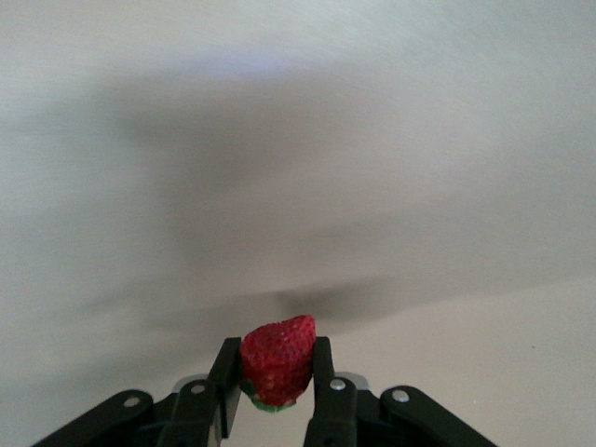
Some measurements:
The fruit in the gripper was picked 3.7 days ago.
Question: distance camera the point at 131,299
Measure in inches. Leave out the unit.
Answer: 7.0

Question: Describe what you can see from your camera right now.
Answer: A red strawberry is held between two black gripper fingers at the bottom of the view, with its green leafy end pointing down. Behind it is a plain, pale surface with soft, blurry shadows across it.

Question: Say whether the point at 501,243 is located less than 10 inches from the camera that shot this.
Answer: Yes.

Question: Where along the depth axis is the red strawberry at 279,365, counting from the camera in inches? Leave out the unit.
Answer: 5.1

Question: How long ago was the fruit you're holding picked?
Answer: It was picked 3.7 days ago.

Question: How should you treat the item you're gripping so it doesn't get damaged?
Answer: Hold it with a light, steady grip, since a strawberry bruises and crushes easily.

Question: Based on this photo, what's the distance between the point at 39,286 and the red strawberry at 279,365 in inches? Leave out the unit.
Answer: 5.0

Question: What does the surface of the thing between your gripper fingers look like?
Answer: Dotted with small seeds

